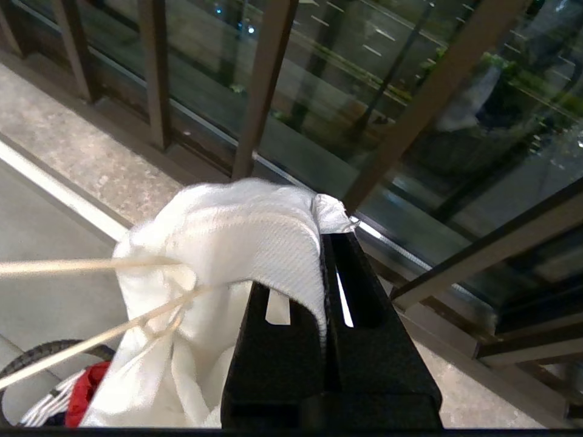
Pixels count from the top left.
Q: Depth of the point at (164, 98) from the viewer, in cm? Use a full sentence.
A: Measured from the camera, the point at (164, 98) is 45.2 cm away.
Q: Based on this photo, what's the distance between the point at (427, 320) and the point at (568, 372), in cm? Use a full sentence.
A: From the point at (427, 320) to the point at (568, 372) it is 20.6 cm.
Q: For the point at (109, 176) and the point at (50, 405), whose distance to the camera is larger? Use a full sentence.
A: For the point at (109, 176) versus the point at (50, 405), the deeper object is the point at (109, 176).
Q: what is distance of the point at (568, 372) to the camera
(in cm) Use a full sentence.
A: From the viewpoint of this photo, the point at (568, 372) is 53.9 cm away.
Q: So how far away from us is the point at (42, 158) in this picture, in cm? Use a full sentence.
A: The distance between the camera and the point at (42, 158) comes out to 57.0 cm.
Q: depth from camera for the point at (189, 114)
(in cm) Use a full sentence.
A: The camera sees the point at (189, 114) at a depth of 50.0 cm.
